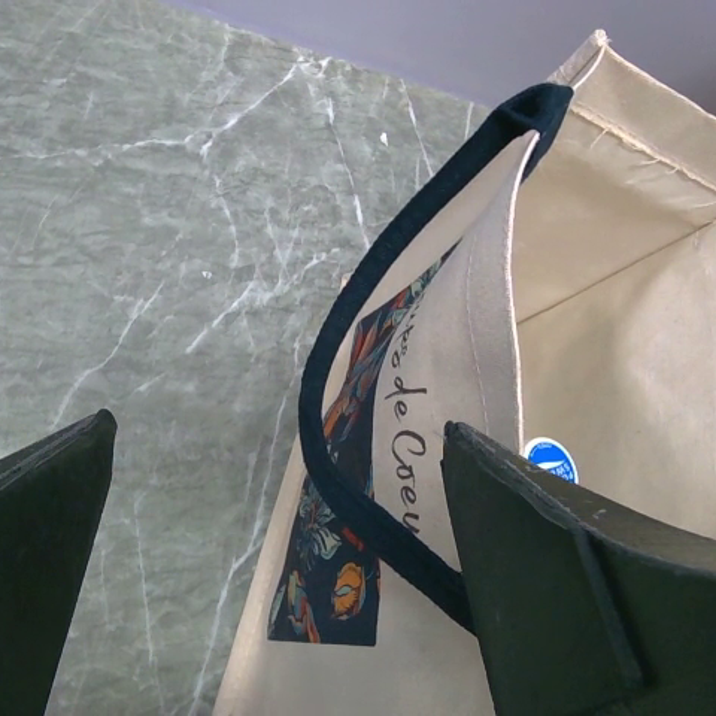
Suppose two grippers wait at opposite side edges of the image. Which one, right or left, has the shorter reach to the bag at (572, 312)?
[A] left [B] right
[B]
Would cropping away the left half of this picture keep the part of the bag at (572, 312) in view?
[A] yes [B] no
[A]
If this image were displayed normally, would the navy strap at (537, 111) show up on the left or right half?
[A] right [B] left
[A]
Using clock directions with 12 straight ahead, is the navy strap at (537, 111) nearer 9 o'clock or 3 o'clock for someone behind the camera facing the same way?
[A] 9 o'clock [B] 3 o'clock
[B]
